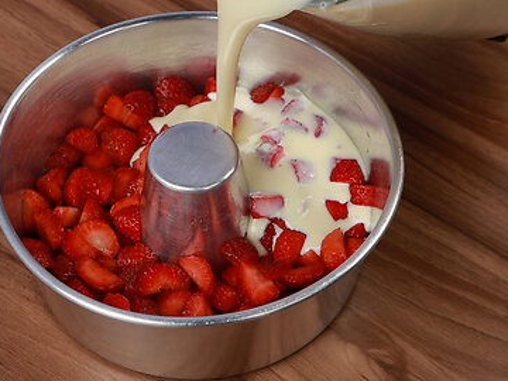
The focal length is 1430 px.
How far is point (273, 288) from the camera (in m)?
0.738
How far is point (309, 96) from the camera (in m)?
0.828
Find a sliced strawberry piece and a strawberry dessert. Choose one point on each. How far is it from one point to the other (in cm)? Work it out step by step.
Sliced strawberry piece: at (162, 280), depth ≈ 74.8 cm
Strawberry dessert: at (280, 202), depth ≈ 77.7 cm
Difference across the image ≈ 7.5 cm
Depth difference = 77.7 - 74.8 = 2.9 cm
Straight-line distance = √(difference across the image² + depth difference²) = √(7.5² + 2.9²) = 8.0 cm
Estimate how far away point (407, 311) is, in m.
0.767
